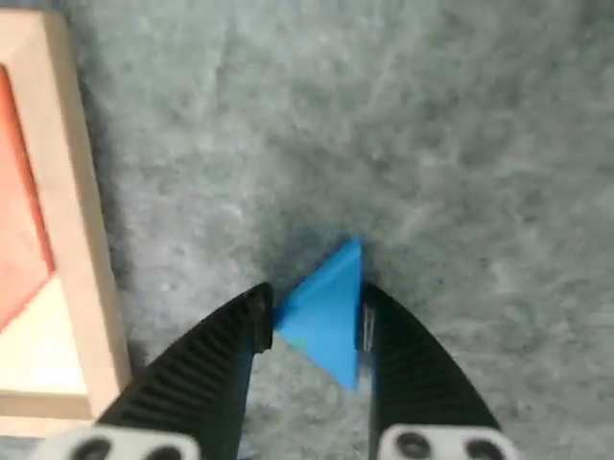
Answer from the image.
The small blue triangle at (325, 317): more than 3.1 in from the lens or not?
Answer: Yes.
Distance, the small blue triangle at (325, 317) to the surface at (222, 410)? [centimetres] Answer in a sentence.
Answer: The estimated distance from the surface at (222, 410) to the small blue triangle at (325, 317) is 3.8 cm.
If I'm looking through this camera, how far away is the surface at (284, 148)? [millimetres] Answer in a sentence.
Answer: From the lens, the surface at (284, 148) is about 100 mm away.
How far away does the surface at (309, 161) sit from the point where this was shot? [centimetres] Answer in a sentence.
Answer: Seen from the camera, the surface at (309, 161) lies at a depth of 10.1 cm.
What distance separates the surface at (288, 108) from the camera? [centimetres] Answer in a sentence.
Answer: The surface at (288, 108) sits 9.6 cm from the camera.
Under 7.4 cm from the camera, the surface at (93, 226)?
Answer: No.
